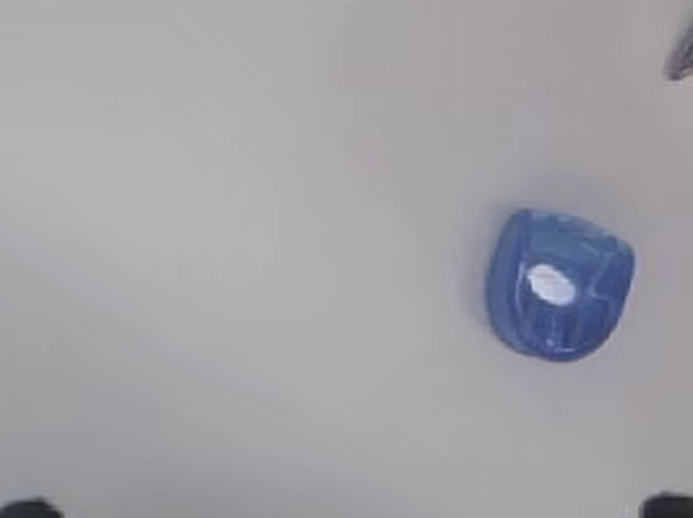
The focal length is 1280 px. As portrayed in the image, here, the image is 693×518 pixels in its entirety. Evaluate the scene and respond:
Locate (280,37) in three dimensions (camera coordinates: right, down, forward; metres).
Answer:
(-0.018, -0.061, 0.351)

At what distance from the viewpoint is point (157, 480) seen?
0.346m

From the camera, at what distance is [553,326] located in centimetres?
35.2

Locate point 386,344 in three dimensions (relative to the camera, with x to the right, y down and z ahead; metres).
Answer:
(0.011, 0.024, 0.361)

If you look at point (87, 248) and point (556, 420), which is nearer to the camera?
point (87, 248)

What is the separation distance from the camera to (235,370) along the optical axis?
1.150ft

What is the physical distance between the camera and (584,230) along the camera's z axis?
1.174ft

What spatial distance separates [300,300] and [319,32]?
0.244ft

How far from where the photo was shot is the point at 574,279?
352 millimetres

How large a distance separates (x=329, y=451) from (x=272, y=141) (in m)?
0.088

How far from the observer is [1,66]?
0.333 meters

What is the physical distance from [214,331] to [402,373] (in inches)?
2.16

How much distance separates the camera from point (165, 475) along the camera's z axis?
0.347 metres

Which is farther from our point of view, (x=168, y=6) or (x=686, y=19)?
(x=686, y=19)

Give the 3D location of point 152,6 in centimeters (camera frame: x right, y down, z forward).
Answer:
(-5.2, -6.8, 34.2)

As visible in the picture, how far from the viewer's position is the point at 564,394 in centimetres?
37.5

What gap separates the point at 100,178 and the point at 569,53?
5.48 inches

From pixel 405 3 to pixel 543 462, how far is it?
13.8 centimetres

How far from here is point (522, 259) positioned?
0.352 m

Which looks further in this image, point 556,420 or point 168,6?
point 556,420

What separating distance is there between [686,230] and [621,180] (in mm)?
26
